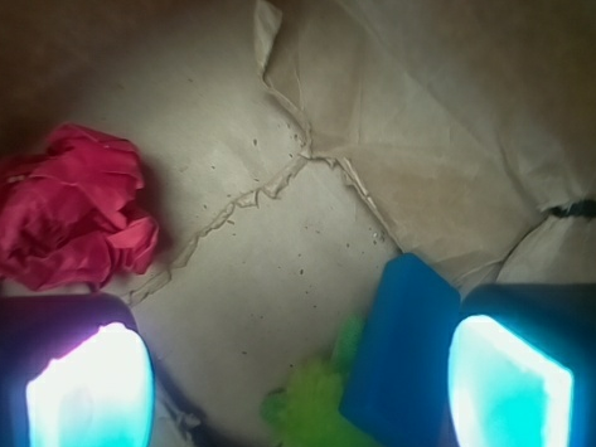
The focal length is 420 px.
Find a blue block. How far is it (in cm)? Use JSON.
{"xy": [402, 373], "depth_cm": 13.6}
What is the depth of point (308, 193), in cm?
18.1
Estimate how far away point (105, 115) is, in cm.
18.1
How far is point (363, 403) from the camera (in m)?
0.126
